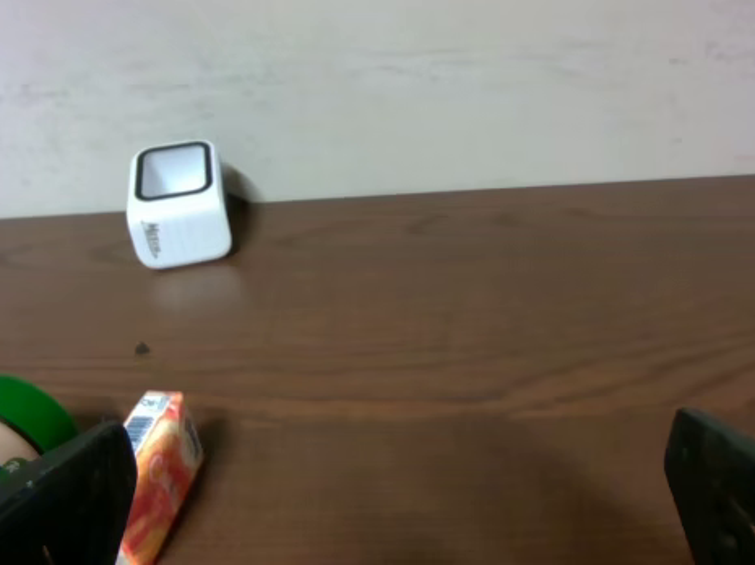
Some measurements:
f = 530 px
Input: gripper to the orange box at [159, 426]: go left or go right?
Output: left
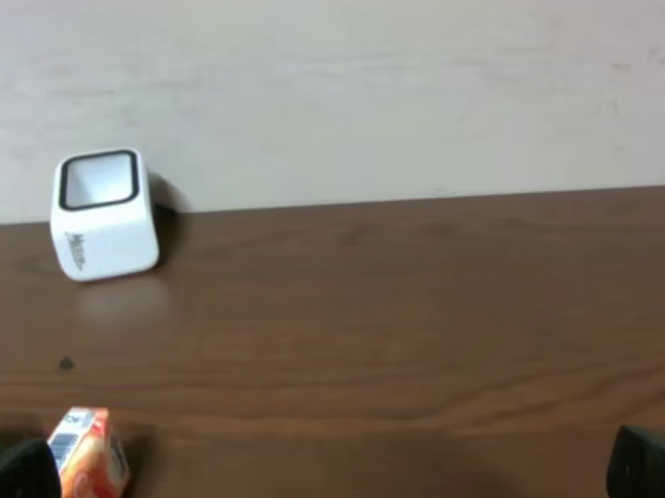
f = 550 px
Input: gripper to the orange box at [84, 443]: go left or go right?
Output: left
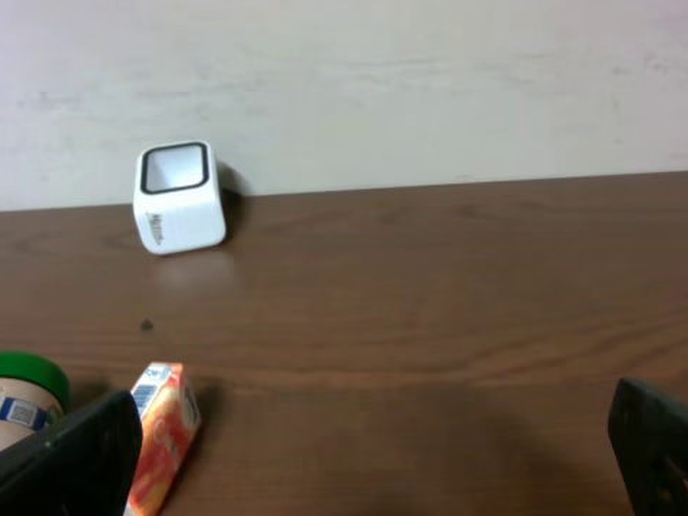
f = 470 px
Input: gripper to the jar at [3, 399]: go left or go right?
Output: left
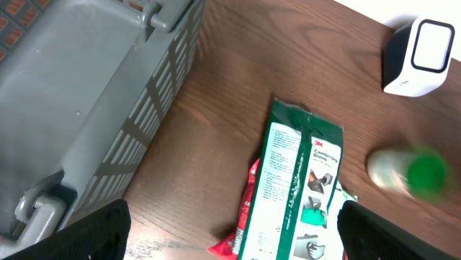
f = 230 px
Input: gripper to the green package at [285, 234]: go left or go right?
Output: right
